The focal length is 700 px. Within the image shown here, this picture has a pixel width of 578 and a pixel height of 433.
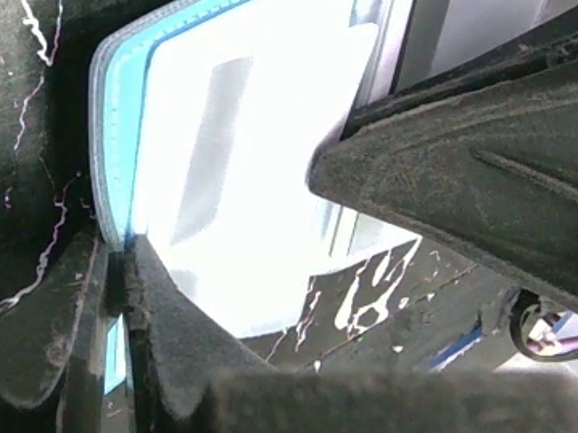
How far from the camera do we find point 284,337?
0.24 m

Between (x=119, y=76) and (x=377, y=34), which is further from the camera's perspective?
(x=377, y=34)

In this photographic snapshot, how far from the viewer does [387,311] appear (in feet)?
1.00

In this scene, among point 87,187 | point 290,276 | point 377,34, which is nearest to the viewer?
point 87,187

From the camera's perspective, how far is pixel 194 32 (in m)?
0.12

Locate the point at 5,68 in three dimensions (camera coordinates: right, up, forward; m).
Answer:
(-0.046, 0.024, 0.106)

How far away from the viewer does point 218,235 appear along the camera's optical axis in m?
0.16

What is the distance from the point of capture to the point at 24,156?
119 mm

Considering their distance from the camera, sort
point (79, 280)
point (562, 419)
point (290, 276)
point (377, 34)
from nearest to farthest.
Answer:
point (562, 419) < point (79, 280) < point (377, 34) < point (290, 276)

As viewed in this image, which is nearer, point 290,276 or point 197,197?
point 197,197

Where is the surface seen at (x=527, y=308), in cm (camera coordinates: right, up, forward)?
(13.1, -5.1, 44.3)

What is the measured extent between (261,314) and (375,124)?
0.07m

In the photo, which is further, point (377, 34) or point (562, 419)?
point (377, 34)

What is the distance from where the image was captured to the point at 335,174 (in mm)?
170

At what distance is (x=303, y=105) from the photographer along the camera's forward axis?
0.16m

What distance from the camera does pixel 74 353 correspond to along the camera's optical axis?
8.1 cm

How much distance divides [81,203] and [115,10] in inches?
1.62

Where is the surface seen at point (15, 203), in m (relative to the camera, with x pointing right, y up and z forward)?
(-0.051, 0.002, 0.124)

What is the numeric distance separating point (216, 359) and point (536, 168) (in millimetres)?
104

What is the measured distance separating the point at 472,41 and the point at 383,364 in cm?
18.8

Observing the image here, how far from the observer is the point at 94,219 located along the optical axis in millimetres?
143

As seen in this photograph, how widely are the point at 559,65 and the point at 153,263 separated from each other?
0.309 feet

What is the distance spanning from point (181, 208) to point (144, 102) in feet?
0.11
